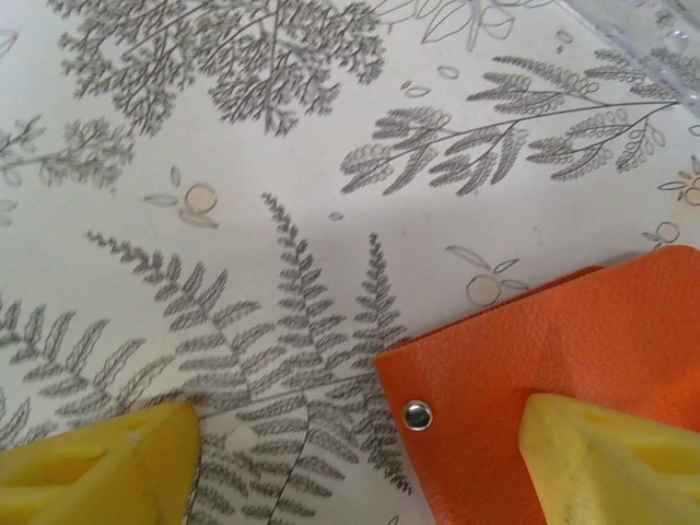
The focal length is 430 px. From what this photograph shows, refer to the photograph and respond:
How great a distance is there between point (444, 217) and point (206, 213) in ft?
0.194

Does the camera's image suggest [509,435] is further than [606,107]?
No

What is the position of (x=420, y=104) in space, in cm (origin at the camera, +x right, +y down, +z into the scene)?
(1.7, -4.1, 11.1)

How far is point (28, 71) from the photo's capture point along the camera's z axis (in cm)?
10.6

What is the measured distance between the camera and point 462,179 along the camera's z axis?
109 mm

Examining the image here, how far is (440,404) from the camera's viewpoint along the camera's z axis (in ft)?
0.301

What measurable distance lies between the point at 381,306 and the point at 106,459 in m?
0.063

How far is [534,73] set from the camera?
0.373 feet

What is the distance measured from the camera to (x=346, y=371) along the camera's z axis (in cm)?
10.2

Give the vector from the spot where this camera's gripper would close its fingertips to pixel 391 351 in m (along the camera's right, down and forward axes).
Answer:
(0.006, -0.015, 0.001)

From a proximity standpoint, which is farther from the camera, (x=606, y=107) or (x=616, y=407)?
(x=606, y=107)

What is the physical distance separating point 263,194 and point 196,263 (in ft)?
0.077

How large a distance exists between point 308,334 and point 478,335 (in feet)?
0.128

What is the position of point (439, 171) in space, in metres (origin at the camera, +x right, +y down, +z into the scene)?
(0.022, -0.024, 0.109)

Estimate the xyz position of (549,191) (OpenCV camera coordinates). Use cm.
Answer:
(5.1, -1.8, 11.0)

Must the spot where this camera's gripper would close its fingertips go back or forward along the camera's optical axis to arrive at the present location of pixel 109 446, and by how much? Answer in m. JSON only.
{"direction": "back", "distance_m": 0.022}

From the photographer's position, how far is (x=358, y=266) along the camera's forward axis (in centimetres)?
10.5

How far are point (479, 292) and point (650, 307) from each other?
3.7 centimetres

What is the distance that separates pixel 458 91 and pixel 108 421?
0.363ft

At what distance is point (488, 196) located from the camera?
0.358 ft

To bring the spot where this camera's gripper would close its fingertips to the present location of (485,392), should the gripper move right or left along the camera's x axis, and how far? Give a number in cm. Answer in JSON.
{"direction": "right", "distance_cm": 2.7}

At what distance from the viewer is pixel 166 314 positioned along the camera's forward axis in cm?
10.1

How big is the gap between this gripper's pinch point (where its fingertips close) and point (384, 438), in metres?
0.011

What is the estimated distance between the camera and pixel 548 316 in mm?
94
